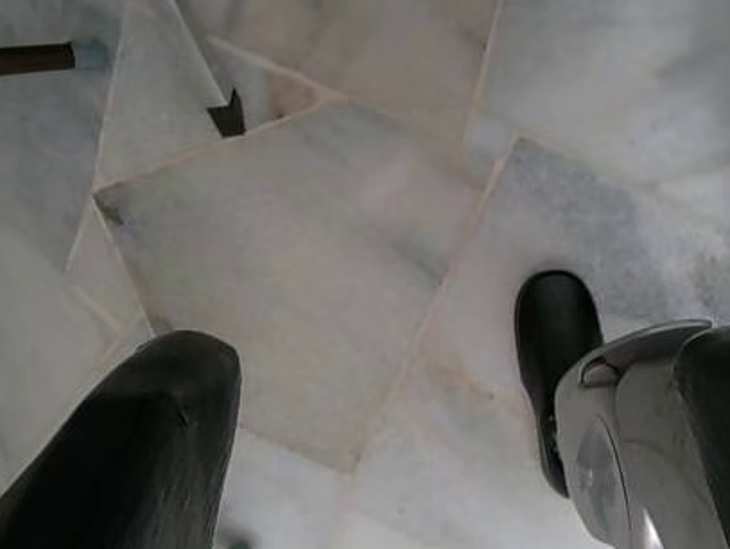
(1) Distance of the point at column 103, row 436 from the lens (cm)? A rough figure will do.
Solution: 7cm.
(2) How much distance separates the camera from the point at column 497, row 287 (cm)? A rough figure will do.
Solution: 60cm.
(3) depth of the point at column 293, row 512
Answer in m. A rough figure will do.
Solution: 0.64m.
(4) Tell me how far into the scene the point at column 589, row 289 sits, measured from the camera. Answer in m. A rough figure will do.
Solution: 0.58m.
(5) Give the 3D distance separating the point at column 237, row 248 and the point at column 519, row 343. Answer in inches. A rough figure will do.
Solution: 10in.
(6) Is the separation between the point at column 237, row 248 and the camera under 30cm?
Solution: No.
